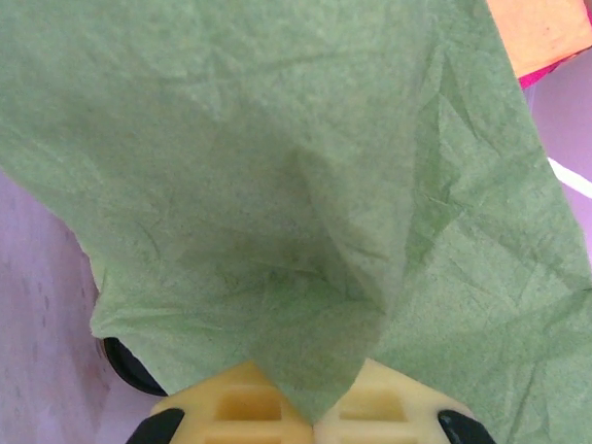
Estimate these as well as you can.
> How far is the point at (358,376) from me, looking through this camera?
The camera is 0.073 meters from the point at (358,376).
> What depth does the camera see the point at (579,195) at?
Approximately 0.437 meters.
> For this image, determine the depth of the point at (130,263).
Estimated at 0.091 meters.
> Kindly provide the distance between the point at (143,321) and the point at (179,285).
Straight line: 0.014 meters.
> From this vantage point, how far off is the point at (179,285)?
Somewhere near 0.093 meters.
> Distance of the point at (550,44) from camera < 1 meter? (Y/N)
Y
> For this image, determine the depth of the point at (287,417).
Looks like 0.062 meters.
